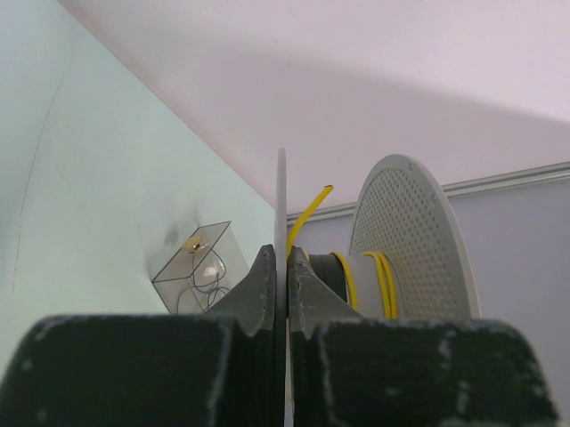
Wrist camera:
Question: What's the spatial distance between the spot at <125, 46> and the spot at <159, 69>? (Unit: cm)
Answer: 5.7 cm

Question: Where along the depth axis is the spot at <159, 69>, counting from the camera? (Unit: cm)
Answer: 54.6 cm

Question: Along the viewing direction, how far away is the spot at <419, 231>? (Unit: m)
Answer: 0.155 m

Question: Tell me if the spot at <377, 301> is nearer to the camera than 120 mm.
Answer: nope

